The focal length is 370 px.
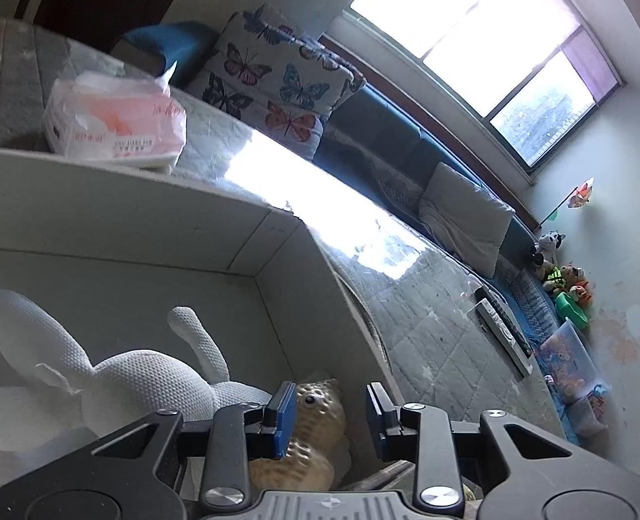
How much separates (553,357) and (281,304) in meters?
1.870

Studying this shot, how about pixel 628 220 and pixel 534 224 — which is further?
pixel 534 224

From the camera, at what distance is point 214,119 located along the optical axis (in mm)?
471

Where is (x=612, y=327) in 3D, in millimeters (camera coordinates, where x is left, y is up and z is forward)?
(-1684, -338, 1610)

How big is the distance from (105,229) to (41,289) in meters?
0.054

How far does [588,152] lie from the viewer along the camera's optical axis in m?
2.220

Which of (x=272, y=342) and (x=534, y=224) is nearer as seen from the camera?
(x=272, y=342)

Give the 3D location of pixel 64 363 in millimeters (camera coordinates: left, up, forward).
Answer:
(103, -38, 119)

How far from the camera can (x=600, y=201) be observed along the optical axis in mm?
1995

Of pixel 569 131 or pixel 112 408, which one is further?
pixel 569 131

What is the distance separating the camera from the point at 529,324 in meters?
1.904

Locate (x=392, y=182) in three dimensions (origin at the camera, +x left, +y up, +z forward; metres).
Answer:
(-0.373, 0.410, 1.880)

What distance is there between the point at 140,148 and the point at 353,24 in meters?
2.283

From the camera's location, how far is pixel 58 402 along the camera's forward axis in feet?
0.376

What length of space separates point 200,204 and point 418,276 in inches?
14.47

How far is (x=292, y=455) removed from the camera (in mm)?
153

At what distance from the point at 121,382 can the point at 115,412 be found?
0.012 meters

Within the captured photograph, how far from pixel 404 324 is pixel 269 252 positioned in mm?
195

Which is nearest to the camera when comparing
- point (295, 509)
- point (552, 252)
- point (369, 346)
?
point (295, 509)

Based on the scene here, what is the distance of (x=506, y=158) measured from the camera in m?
2.540

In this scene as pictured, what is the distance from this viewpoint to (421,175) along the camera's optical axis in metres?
1.913

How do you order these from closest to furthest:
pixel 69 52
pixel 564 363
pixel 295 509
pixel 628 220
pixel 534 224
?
1. pixel 295 509
2. pixel 69 52
3. pixel 564 363
4. pixel 628 220
5. pixel 534 224

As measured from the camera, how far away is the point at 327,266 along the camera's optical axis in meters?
0.245
